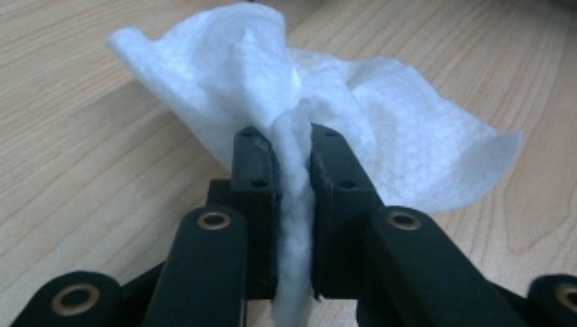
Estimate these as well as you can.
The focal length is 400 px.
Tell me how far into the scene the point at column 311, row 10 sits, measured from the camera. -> 19.0 cm.
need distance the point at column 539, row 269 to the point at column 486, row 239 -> 1.8 cm.
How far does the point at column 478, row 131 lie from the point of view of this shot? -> 14.5 cm.
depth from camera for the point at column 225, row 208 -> 7.4 cm.
